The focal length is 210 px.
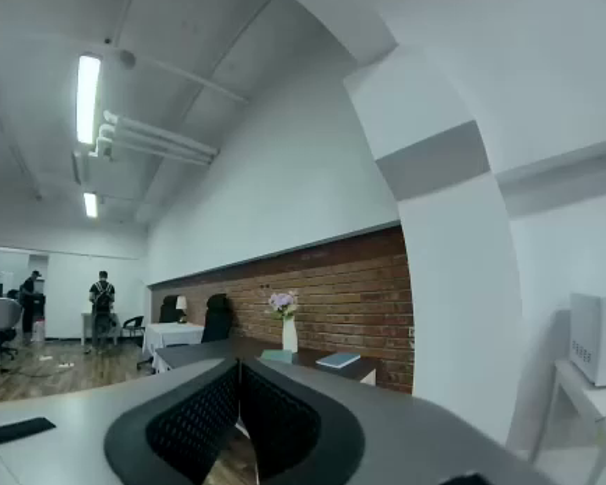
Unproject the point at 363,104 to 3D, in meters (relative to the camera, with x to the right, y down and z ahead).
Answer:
(0.296, -0.610, 0.879)

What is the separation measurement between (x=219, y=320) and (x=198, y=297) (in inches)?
31.81

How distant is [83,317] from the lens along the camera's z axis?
8.437 feet

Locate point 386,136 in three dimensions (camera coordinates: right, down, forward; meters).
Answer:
(0.342, -0.415, 0.806)

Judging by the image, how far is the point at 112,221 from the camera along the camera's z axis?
366.1cm

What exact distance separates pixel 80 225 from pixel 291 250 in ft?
16.737

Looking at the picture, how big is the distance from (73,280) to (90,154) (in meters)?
3.334

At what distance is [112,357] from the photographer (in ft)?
7.559

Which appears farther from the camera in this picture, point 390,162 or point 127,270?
point 127,270

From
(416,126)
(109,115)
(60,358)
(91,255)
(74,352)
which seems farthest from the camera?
(91,255)

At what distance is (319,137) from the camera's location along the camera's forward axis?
1282mm

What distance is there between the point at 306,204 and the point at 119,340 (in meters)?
4.972

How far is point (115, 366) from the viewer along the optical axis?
196.1cm

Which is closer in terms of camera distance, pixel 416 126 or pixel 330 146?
pixel 416 126

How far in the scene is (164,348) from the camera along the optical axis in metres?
1.133

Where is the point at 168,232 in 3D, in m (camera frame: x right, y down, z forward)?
(-2.277, -0.195, 3.095)

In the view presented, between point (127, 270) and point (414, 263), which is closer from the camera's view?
point (414, 263)

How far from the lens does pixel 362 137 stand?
1100 mm

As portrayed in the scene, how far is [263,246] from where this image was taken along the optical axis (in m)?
1.501

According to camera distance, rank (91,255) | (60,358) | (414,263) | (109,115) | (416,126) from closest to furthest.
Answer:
1. (416,126)
2. (414,263)
3. (109,115)
4. (60,358)
5. (91,255)

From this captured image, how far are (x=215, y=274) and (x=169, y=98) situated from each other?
2056mm

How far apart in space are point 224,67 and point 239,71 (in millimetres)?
147

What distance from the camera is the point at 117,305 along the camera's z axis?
3.370m
